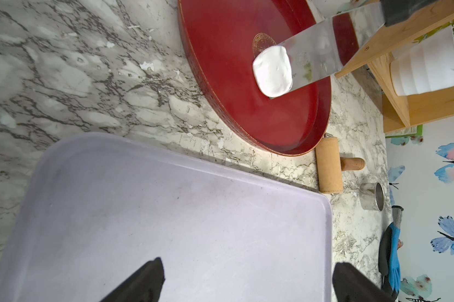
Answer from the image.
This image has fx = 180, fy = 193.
State whether the bare wooden roller at x=329, y=167 appears left or right of the gripper. Tell me briefly.

I'd say right.

Where does the glossy red tray at x=224, y=85 lie vertically with respect to the gripper's line of approach, according to the wrist camera in inches? Tell me briefly.

Nudge it 2.7 inches up.

Is the matt lilac board at x=210, y=226 left or right of the gripper, and by how much in inches? Tell me briefly.

My estimate is 1.6 inches left.

For alignment with the glossy red tray at x=224, y=85, what lateral step should the arm take in inches? Tell me briefly.

Approximately 1.1 inches left.

What forward advance puts the fingertips level with the bare wooden roller at x=329, y=167 in inches? Tell me briefly.

About 9.1 inches.

